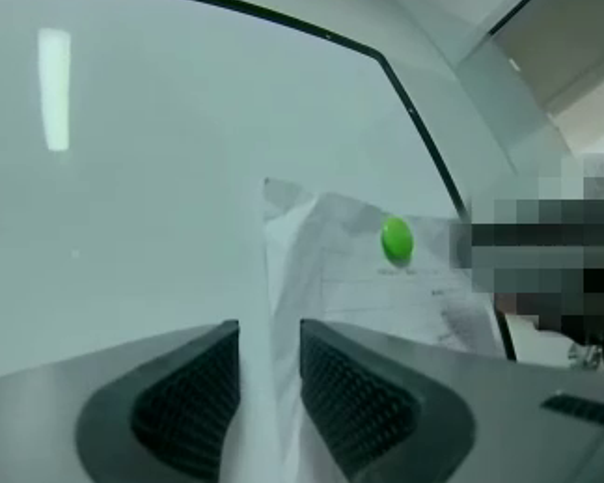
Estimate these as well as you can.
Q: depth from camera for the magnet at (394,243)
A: 19.2 centimeters
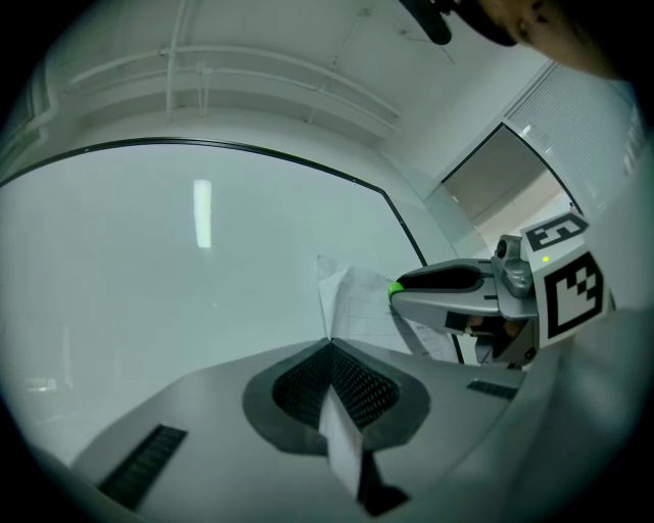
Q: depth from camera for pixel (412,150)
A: 137.3 centimeters
